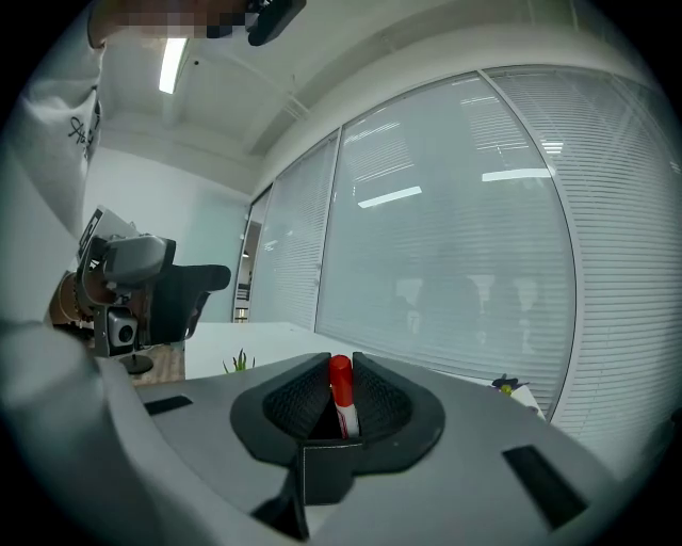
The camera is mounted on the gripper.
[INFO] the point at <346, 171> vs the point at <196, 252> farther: the point at <196, 252>
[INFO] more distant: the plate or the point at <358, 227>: not in the image
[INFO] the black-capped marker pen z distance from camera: not visible
